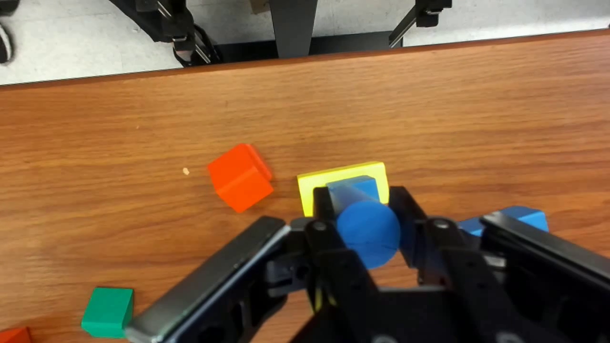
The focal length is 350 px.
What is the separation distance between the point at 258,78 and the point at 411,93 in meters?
0.120

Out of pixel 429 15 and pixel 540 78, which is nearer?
pixel 540 78

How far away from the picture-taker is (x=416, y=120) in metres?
0.276

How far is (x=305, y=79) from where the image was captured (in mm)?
273

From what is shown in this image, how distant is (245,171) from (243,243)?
11.4cm

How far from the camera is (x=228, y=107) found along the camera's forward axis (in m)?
0.273

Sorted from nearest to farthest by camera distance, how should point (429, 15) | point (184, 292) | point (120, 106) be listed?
1. point (184, 292)
2. point (120, 106)
3. point (429, 15)

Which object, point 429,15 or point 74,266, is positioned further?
point 429,15

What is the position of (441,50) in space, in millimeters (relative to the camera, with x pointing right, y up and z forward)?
(106, 96, 274)

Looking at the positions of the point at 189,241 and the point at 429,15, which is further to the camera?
the point at 429,15

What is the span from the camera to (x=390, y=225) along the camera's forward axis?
0.482ft

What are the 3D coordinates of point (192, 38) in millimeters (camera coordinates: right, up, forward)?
(-125, 148, 386)

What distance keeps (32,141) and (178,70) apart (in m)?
0.125

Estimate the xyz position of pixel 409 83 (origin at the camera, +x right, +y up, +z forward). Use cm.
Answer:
(8.1, 7.0, 27.5)

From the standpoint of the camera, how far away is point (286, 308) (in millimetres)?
119

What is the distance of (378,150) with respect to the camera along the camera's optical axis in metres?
0.278

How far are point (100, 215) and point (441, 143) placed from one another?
276mm

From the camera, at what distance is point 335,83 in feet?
0.897

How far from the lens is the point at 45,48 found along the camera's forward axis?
0.986 meters

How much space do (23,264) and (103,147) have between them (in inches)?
4.45

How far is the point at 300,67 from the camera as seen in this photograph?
27.2 cm

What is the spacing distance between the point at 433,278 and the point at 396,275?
0.187 metres

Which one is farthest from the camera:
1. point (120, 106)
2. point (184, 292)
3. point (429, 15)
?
point (429, 15)
